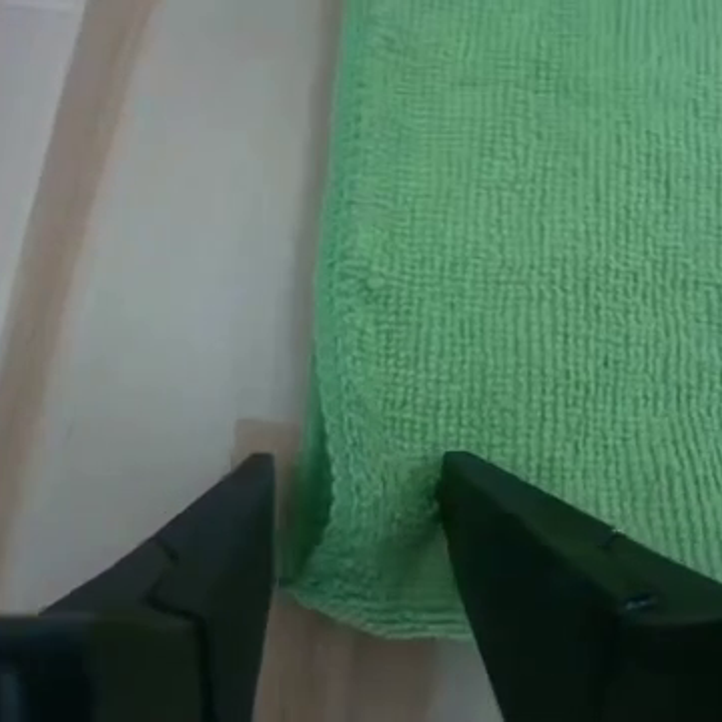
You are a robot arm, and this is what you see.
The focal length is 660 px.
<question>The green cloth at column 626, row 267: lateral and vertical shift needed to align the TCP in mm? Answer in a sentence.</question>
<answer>Lining the jaws up with the green cloth requires a translation of 51 millimetres right and 30 millimetres up.</answer>
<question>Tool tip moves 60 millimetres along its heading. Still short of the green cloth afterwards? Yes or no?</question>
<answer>No</answer>
